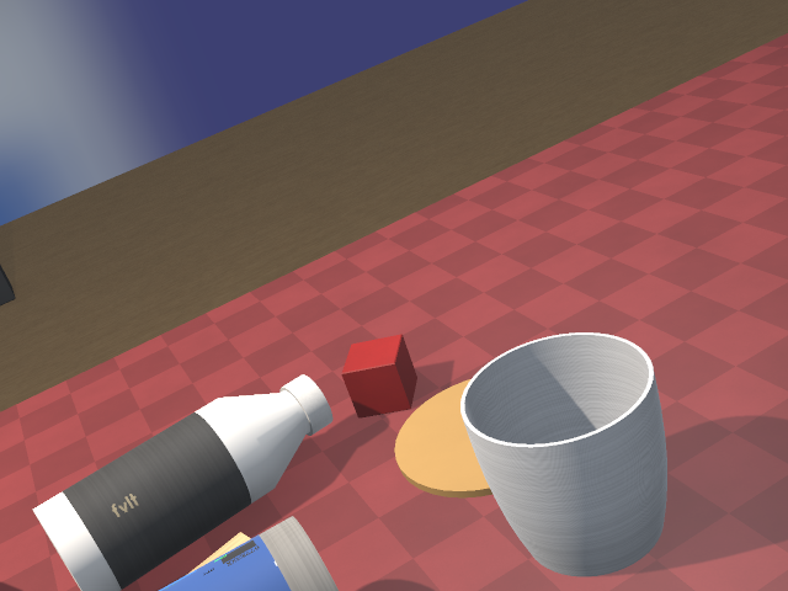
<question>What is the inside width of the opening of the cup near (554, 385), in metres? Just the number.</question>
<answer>0.073</answer>
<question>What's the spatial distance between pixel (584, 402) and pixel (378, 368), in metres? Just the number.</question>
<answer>0.136</answer>
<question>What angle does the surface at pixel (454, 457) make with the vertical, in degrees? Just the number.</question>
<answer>90</answer>
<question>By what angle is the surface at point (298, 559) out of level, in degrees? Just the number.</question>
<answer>25</answer>
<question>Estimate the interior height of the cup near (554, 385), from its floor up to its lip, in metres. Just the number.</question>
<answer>0.069</answer>
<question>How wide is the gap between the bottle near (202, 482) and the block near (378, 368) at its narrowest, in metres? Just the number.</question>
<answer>0.020</answer>
